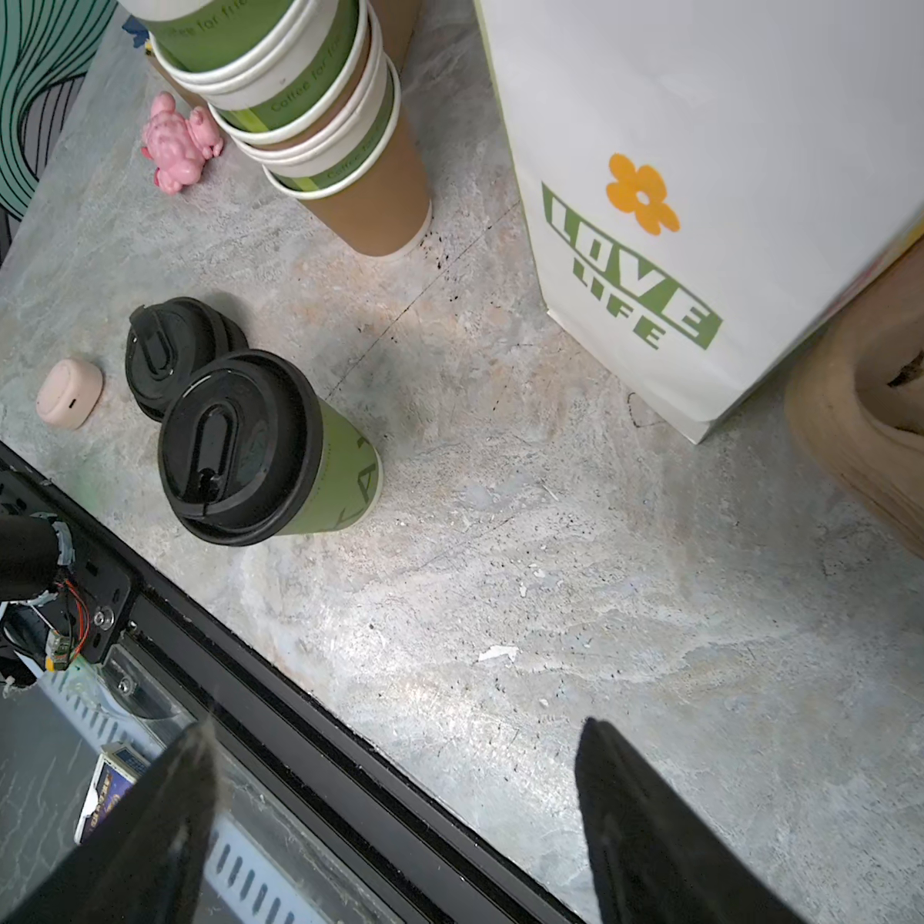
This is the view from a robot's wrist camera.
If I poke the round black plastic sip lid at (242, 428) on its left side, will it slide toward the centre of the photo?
Yes
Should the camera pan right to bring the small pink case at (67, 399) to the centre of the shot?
No
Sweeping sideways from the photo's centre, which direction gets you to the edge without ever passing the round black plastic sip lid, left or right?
Right
